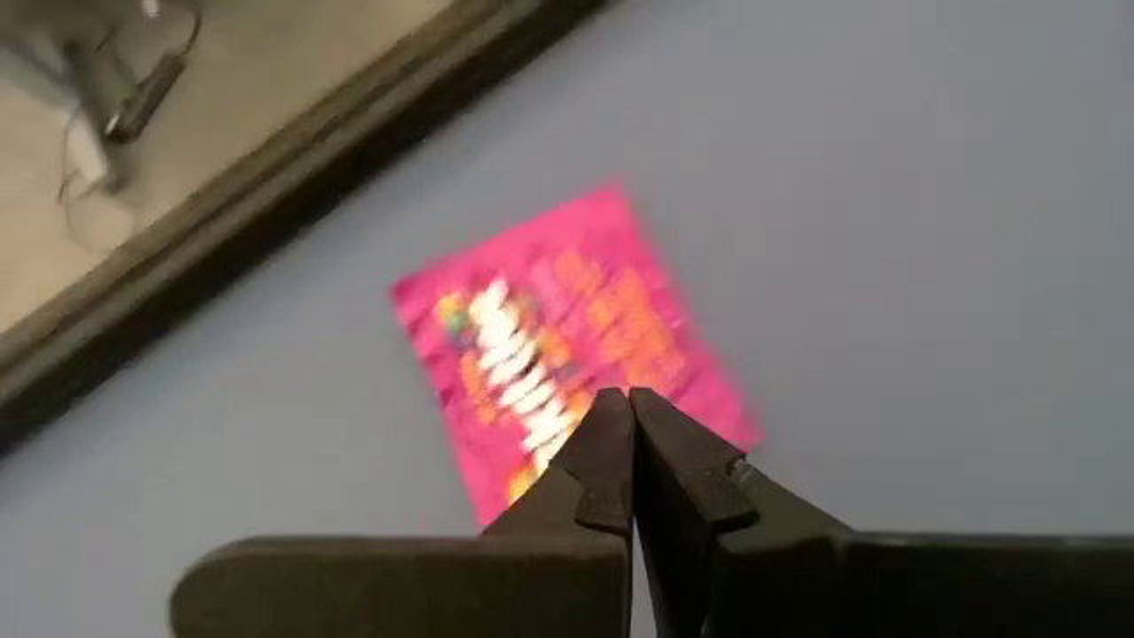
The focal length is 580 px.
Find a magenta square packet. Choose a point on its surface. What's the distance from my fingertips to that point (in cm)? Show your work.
Where the fingertips would meet: at (624, 424), depth ≈ 11.0 cm
Magenta square packet: at (544, 318), depth ≈ 15.9 cm
Forward = object depth - fingertip depth = 15.9 - 11.0 = 4.9 cm
Right of the fingertips ≈ -1.7 cm
Down from the fingertips ≈ -2.1 cm
Total distance = √(forward² + right² + down²) = √(4.9² + (-1.7)² + (-2.1)²) = 5.6 cm
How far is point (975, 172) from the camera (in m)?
0.154
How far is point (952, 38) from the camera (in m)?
0.170
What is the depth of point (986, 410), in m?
0.133
